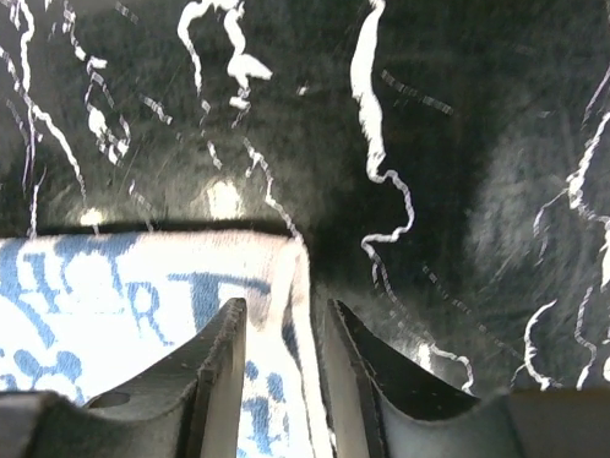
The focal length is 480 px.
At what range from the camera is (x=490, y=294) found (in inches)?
6.10

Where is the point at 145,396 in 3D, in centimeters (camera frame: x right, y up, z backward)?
(-2.5, -2.7, -7.4)

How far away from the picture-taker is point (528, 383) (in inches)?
6.31

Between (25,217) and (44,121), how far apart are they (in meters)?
0.04

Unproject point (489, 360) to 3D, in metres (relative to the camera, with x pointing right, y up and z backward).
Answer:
(0.062, -0.044, -0.161)

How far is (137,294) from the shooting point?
0.549ft

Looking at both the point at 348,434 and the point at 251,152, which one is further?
the point at 251,152

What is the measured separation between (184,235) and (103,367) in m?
0.06

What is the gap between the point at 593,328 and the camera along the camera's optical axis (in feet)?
0.50

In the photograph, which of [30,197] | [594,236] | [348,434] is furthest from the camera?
[30,197]

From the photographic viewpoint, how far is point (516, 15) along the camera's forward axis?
0.13 meters

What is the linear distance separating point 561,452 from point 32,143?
0.19 meters

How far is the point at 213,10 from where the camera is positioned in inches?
5.84

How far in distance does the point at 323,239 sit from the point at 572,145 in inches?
3.08

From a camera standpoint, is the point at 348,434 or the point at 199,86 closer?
the point at 348,434

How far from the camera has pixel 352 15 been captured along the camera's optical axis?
142mm

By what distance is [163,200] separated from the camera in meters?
0.17

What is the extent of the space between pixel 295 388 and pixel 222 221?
0.07 metres

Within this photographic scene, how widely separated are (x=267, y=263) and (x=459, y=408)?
3.77 inches

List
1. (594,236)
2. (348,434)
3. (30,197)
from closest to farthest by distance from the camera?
1. (348,434)
2. (594,236)
3. (30,197)

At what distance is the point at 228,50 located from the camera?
0.15 metres

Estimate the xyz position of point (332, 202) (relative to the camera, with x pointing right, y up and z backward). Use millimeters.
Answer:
(9, 8, -157)

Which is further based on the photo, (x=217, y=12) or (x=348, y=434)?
(x=217, y=12)
